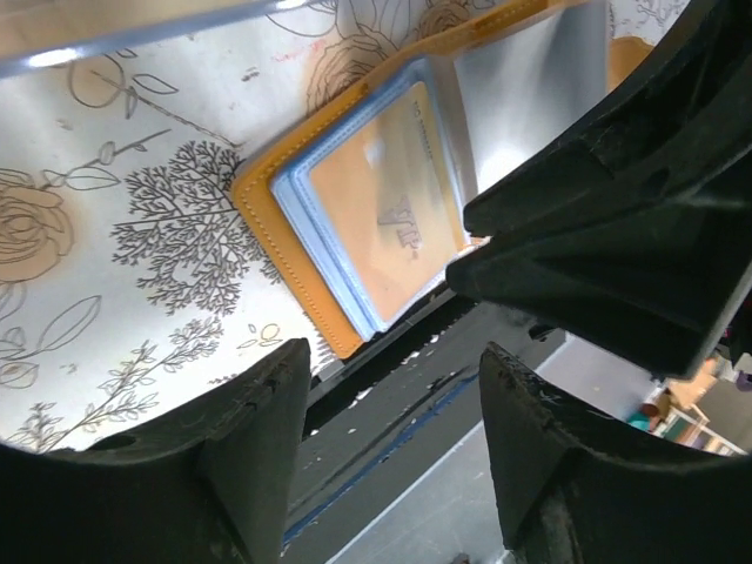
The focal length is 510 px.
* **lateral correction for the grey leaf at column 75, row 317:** left
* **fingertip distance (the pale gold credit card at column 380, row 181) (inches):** 2.5
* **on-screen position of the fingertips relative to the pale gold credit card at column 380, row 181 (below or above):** below
